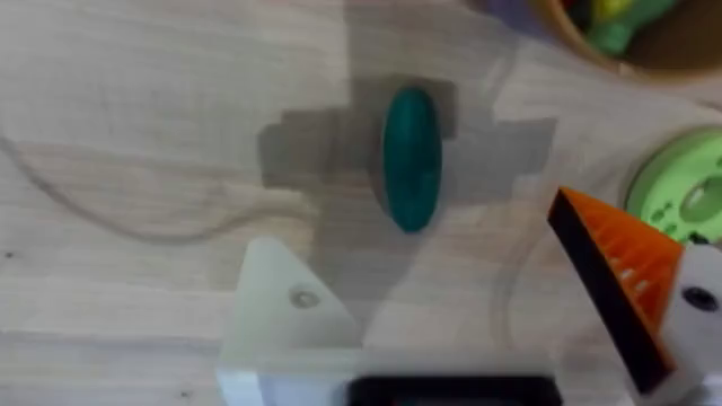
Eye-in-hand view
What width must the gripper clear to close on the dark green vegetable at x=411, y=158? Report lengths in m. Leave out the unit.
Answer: 0.034
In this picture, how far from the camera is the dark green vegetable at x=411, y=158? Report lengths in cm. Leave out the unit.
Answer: 23.0
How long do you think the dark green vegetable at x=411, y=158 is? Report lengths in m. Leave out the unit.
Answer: 0.085
